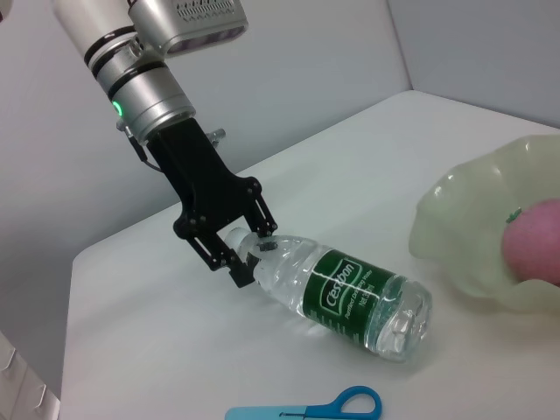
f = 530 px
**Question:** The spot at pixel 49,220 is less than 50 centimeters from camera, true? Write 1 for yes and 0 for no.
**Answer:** 0

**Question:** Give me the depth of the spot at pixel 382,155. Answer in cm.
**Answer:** The camera is 71.1 centimeters from the spot at pixel 382,155.

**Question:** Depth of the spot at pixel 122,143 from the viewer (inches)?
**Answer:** 31.0 inches.

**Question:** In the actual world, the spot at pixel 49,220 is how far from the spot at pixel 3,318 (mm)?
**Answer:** I get 175 millimeters.

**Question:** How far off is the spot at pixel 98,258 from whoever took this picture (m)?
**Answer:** 0.756 meters from the camera.

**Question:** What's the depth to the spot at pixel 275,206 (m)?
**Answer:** It's 0.698 meters away.

